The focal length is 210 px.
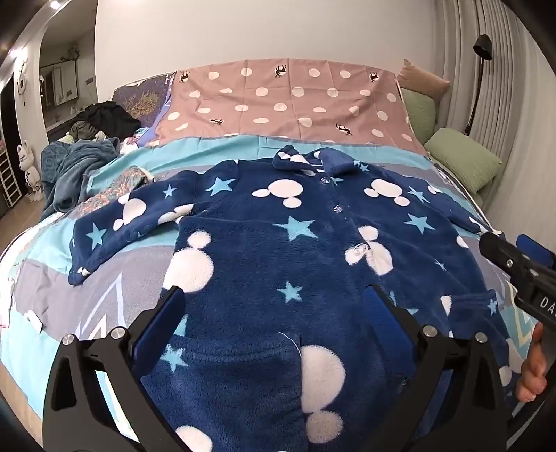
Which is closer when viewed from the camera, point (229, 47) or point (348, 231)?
point (348, 231)

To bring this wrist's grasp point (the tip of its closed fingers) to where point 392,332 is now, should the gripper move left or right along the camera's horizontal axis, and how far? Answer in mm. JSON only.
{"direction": "right", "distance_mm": 51}

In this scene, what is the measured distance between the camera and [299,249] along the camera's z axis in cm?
24.1

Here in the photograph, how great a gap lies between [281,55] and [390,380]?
4.893 ft

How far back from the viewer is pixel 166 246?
258mm

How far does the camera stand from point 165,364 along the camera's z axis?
12.4 cm

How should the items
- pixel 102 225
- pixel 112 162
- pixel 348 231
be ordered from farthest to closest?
1. pixel 112 162
2. pixel 102 225
3. pixel 348 231

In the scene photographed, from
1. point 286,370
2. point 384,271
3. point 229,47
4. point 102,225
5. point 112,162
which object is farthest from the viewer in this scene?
point 229,47

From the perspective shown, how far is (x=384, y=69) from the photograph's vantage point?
1036mm

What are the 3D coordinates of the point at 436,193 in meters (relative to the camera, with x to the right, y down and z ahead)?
(0.366, -0.077, 0.390)

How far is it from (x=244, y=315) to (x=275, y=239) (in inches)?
4.03

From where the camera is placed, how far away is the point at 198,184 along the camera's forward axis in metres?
0.355

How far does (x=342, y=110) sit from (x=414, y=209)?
0.882m

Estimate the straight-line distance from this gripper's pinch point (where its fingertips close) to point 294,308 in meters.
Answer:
0.066

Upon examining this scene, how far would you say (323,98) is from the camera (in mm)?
1015

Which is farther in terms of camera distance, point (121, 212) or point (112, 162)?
point (112, 162)

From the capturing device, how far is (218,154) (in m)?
0.712

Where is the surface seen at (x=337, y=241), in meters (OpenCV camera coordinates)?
(0.073, 0.018, 0.251)

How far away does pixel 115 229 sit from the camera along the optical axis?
0.314 meters

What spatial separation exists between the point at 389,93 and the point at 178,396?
5.022 ft

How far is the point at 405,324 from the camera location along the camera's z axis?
0.070m

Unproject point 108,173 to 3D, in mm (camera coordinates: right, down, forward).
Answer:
(-651, -209, 631)

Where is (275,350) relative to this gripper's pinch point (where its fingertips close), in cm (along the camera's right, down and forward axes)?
(-0.1, 5.9, 1.4)

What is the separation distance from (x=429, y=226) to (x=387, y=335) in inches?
11.33

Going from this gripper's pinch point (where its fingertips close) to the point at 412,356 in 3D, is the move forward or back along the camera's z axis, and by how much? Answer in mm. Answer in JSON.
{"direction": "back", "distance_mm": 74}

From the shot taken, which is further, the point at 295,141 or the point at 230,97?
the point at 230,97

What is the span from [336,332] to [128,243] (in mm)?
308
